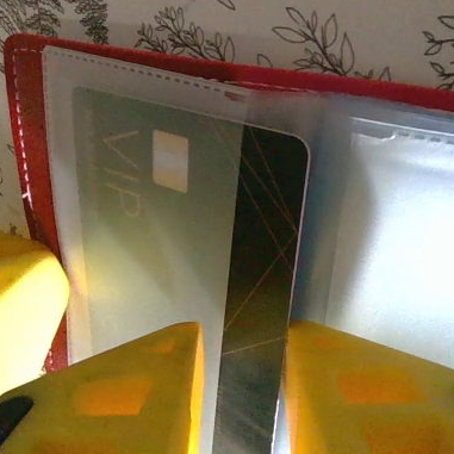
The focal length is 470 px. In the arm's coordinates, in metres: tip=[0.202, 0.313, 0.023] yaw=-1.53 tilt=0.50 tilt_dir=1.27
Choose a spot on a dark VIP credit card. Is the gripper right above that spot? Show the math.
Dark VIP credit card: pixel (263, 228)
Spot straight below the gripper: (242, 344)
Gap right in the picture ≈ 0.006 m
Gap up in the picture ≈ 0.028 m
Picture right, in the arm's axes = (cos(yaw), sin(yaw)) = (cos(-1.53), sin(-1.53)) = (0.041, -0.999)
Picture up, in the arm's axes = (-sin(yaw), cos(yaw)) = (0.999, 0.041)
Move = gap right × picture right + gap up × picture up = 0.006 × (0.041, -0.999) + 0.028 × (0.999, 0.041) = (0.028, -0.005) m
Goal = tip + move = (0.202, 0.313) + (0.028, -0.005) = (0.230, 0.308) m
Length of the move = √(0.028² + (-0.005)²) = 0.028 m
Lined up (within 0.02 m)? 0.028 ≥ 0.02, so no
